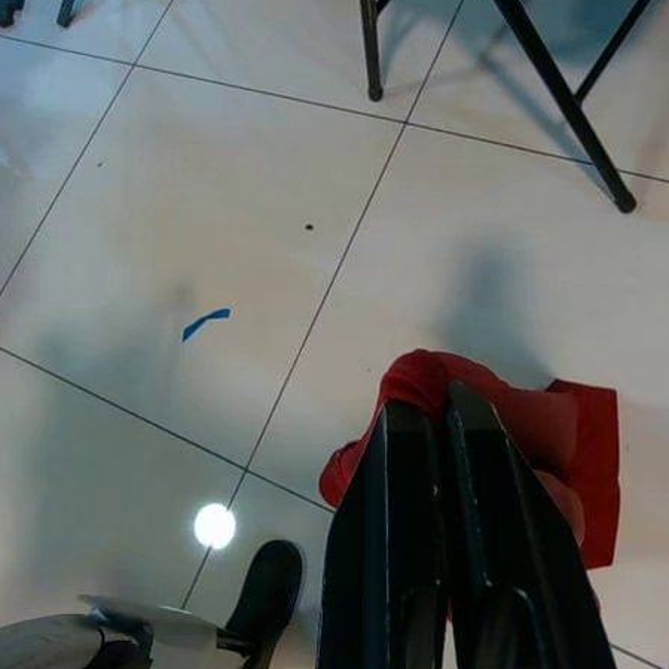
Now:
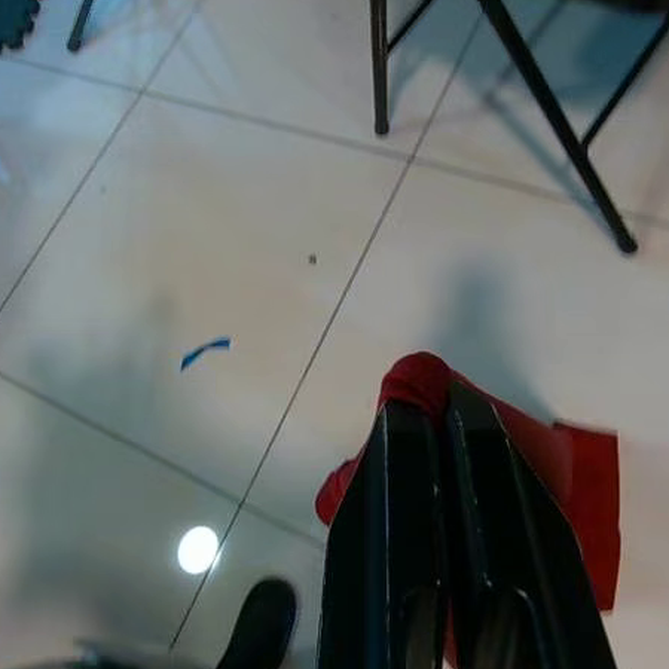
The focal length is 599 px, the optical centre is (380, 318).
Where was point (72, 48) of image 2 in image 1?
[62, 23]
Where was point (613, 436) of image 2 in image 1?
[612, 391]
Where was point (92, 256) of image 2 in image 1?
[92, 232]
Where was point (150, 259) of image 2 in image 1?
[149, 233]
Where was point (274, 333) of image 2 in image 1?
[273, 302]
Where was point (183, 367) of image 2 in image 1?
[184, 339]
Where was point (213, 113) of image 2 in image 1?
[206, 84]
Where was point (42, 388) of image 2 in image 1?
[48, 364]
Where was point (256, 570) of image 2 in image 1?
[262, 532]
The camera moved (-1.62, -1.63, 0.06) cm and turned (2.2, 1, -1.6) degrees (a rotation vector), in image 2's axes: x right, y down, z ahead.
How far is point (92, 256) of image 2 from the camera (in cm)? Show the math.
Match in image 1: (92, 232)
Lens distortion: small
Corrected for the turn = (92, 232) rotated by (-2.2, -1, 1.6) degrees = (83, 247)
Parallax in x = 83 - 92 = -9 px, too small to triangulate
Estimated depth ≈ 99.4 cm
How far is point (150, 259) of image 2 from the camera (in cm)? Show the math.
Match in image 1: (149, 233)
Lens distortion: small
Corrected for the turn = (149, 233) rotated by (-2.2, -1, 1.6) degrees = (140, 249)
Parallax in x = 140 - 150 = -10 px
Pixels from centre = 140 - 380 = -240 px
Depth = (focal length * move right - pixels from centre * move ahead) / parallax = (599 * (-1.62) - (-240) * 0.06) / (-10) = (-970.38 - (-14.4)) / (-10) = -955.98 / (-10) = 95.6 cm
